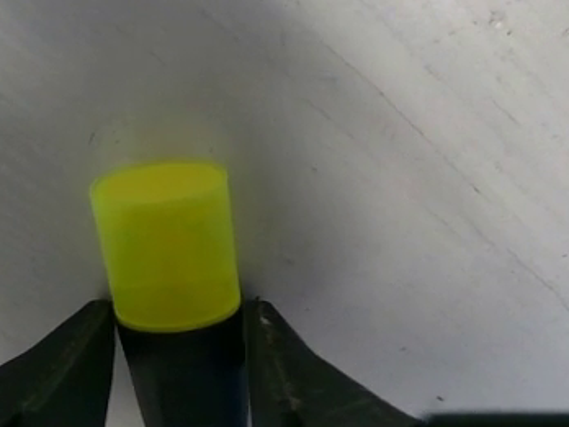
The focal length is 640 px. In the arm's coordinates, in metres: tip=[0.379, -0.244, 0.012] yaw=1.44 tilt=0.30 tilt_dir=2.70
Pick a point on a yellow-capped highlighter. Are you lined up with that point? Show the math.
Yellow-capped highlighter: at (175, 328)
Where the gripper would land: (177, 307)
Gap right in the image ≈ -0.001 m
Gap up in the image ≈ 0.008 m (as if seen from straight overhead; perspective puts the point's pixel below the landing spot)
Image right, in the arm's axes = (cos(yaw), sin(yaw)) = (cos(1.44), sin(1.44)) = (0.130, 0.991)
Image up, in the arm's axes = (-sin(yaw), cos(yaw)) = (-0.991, 0.130)
Move = gap right × image right + gap up × image up = -0.001 × (0.130, 0.991) + 0.008 × (-0.991, 0.130) = (-0.008, 0.000) m
New position = tip + move = (0.379, -0.244) + (-0.008, 0.000) = (0.371, -0.244) m
Distance to move = √((-0.008)² + 0.000²) = 0.008 m
Lined up (within 0.02 m)? 0.008 < 0.02, so yes
